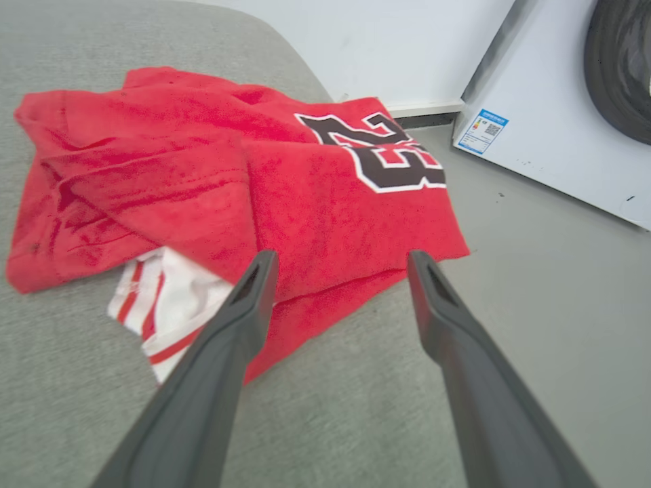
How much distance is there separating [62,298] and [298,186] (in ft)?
0.356

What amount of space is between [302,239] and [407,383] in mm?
83

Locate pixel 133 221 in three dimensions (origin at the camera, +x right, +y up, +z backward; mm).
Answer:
(-76, 9, -133)

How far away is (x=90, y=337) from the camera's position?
0.132 m

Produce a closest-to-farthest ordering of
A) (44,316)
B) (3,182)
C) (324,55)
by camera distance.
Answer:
(44,316) → (3,182) → (324,55)

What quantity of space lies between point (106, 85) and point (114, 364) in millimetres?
181

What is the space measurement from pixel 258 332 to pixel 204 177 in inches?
3.06

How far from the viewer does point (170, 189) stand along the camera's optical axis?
5.31 inches

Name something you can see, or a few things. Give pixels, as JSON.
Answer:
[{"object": "white washing machine", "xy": [555, 156]}, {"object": "floor", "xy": [616, 304]}]

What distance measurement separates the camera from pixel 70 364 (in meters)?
0.125

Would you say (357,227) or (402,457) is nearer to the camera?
(402,457)

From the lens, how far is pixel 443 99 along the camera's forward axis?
838mm

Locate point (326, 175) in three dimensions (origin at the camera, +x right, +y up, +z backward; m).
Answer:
(0.001, 0.033, -0.162)

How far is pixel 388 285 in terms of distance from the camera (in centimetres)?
18.0

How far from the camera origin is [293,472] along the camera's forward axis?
12.4 centimetres

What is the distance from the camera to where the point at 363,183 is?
170 millimetres

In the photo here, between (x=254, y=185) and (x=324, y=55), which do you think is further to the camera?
(x=324, y=55)

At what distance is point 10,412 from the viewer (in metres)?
0.113
